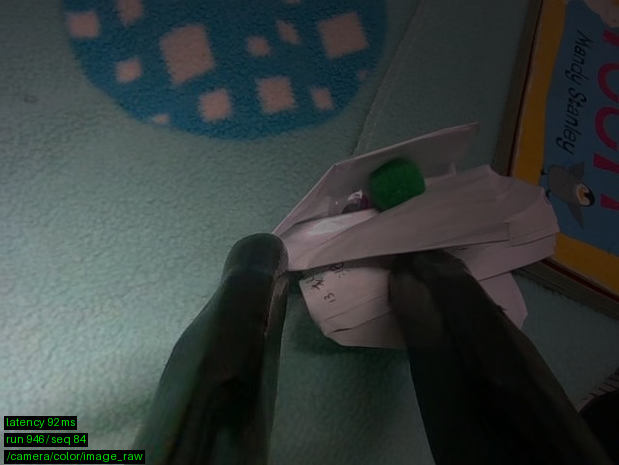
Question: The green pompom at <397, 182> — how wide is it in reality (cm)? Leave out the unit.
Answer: 1.7

